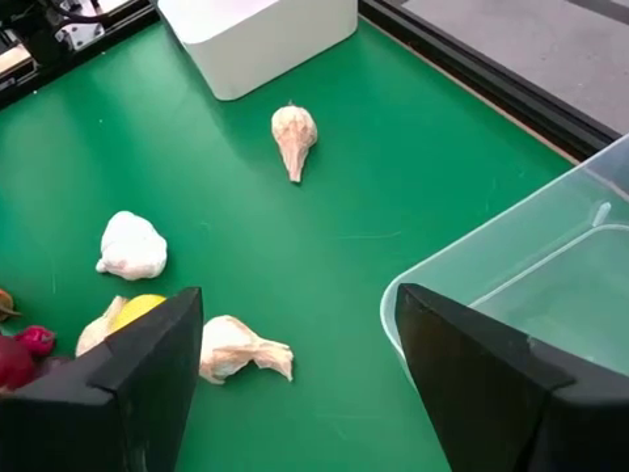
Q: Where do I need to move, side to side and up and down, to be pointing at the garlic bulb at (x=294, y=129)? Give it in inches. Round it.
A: 1 inch right and 0 inches up
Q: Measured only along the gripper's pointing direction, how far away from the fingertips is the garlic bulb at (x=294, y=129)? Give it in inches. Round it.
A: 11 inches
